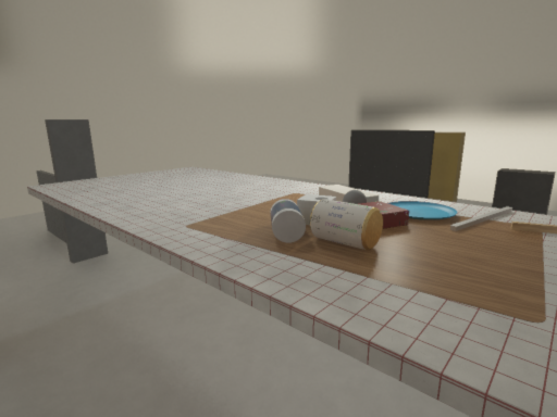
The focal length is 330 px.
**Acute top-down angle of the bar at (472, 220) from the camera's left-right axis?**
35 degrees

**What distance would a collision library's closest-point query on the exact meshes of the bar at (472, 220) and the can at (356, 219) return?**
18.2 centimetres

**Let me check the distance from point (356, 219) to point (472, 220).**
31.7 centimetres

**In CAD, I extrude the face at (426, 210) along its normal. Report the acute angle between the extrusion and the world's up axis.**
2 degrees

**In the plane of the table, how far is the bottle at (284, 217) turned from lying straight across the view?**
87 degrees

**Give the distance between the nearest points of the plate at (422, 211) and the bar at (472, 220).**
3.0 centimetres

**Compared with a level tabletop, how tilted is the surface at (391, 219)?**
90 degrees

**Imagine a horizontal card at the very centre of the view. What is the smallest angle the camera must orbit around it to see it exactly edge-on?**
14 degrees

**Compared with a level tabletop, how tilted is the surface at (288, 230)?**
90 degrees

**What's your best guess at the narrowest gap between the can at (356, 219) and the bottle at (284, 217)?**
0.8 centimetres

